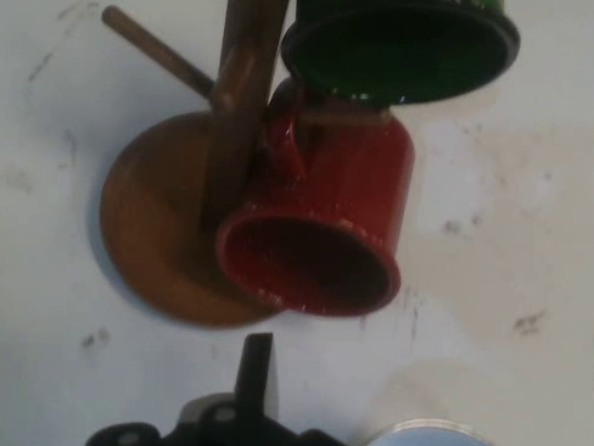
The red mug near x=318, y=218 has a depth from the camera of 0.344m.
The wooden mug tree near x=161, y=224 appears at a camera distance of 0.447m.
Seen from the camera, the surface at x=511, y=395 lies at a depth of 0.460m.
